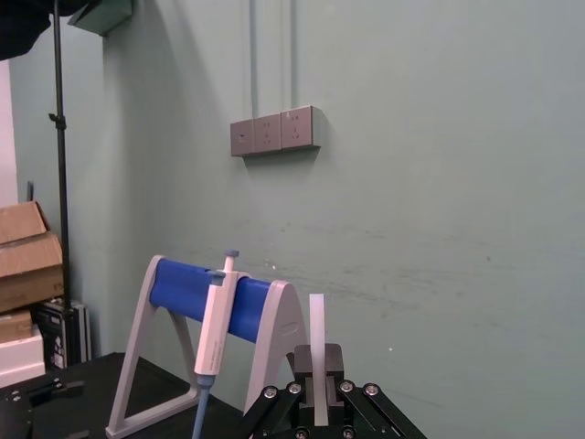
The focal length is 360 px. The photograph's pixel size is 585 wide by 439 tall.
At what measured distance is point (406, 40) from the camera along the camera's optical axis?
684 millimetres

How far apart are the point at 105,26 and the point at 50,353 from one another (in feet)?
4.63

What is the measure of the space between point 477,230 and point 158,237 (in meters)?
1.01

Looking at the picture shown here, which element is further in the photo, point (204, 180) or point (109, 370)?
point (204, 180)

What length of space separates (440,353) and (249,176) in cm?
61.4

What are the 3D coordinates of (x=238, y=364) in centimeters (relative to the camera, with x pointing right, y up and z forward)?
(-16.2, -38.8, 100.1)

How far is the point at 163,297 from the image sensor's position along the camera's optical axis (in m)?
0.55

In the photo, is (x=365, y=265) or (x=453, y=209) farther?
(x=365, y=265)

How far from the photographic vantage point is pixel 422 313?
68.9cm

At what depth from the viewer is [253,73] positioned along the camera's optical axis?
0.93 m

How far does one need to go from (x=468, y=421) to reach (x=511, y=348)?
0.532 feet

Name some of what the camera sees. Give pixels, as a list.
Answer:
- rod [317,320]

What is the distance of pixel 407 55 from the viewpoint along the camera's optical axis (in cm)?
68.5

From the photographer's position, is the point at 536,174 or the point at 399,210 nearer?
the point at 536,174

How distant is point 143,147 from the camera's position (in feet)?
4.22

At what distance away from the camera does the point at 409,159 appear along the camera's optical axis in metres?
0.69

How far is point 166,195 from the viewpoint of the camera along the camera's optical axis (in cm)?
120.5

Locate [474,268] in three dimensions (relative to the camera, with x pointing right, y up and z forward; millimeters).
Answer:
(314, -76, 629)
